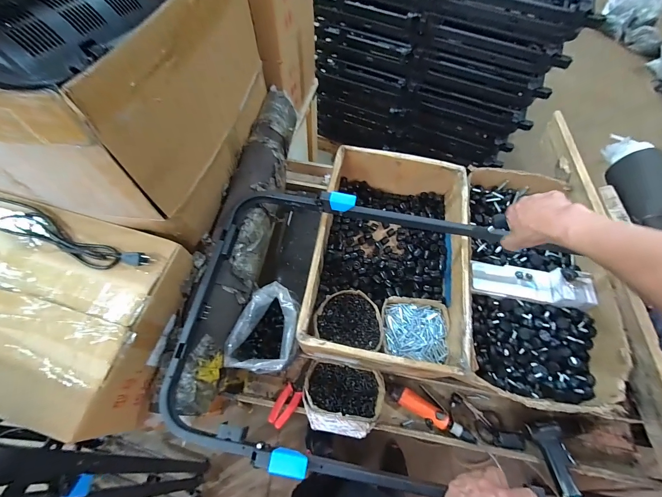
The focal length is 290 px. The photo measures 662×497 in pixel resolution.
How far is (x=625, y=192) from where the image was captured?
32.20 inches

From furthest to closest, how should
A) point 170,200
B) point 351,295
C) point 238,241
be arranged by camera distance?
1. point 351,295
2. point 238,241
3. point 170,200

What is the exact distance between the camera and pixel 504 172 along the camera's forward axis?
82.2cm

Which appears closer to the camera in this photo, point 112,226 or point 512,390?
point 112,226

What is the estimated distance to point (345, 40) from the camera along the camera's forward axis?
132.4 centimetres

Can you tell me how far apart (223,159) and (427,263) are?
0.58 meters

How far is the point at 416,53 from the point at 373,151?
72.6 cm

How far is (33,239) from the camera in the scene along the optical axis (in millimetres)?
538

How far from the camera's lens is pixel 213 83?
0.57 m

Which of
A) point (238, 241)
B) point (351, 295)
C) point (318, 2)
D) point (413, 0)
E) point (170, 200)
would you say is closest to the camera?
point (170, 200)

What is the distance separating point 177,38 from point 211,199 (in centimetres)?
32.1

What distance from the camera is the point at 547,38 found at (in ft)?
3.29

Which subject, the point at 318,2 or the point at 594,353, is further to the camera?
the point at 318,2

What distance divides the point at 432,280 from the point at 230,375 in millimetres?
570

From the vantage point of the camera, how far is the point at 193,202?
0.62m

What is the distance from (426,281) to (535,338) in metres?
0.28

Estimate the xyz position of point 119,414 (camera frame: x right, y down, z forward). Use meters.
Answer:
(-0.373, 0.293, 0.514)

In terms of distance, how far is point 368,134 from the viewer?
170.9cm

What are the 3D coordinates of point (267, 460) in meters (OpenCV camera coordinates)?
(-0.096, 0.316, 0.435)

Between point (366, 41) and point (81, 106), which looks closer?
point (81, 106)

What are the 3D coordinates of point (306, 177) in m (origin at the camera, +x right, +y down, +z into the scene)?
(-0.084, -0.247, 1.014)

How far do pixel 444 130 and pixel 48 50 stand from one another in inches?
56.85

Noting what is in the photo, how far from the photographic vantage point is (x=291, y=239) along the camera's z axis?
0.92 meters
